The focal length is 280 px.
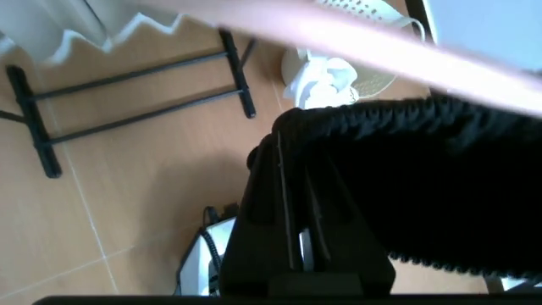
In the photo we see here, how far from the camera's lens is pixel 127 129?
1059 mm

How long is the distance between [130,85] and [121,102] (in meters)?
0.075

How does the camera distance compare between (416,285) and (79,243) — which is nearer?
(79,243)

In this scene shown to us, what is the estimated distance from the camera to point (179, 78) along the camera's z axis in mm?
1120

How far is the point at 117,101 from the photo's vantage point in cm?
105.3

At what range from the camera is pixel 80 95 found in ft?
3.342

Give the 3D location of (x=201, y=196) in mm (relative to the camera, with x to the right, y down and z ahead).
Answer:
(-272, 176, 1123)

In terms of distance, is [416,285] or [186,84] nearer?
[186,84]

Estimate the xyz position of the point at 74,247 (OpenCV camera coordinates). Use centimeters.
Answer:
(-70.1, 33.9, 98.6)

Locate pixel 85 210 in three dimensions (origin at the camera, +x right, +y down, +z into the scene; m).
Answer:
(-0.669, 0.209, 1.004)

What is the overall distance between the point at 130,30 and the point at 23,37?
1.115 feet

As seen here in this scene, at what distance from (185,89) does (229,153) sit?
0.318 metres

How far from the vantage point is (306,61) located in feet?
2.882

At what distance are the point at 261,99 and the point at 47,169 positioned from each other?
2.728 feet

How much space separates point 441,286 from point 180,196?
1400 mm

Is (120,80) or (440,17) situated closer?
(120,80)

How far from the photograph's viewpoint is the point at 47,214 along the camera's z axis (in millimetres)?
970

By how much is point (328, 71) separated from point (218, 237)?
65.1cm

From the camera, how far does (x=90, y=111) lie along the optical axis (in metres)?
1.025

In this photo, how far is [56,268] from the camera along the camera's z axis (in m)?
0.965

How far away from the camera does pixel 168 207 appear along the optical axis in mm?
1085
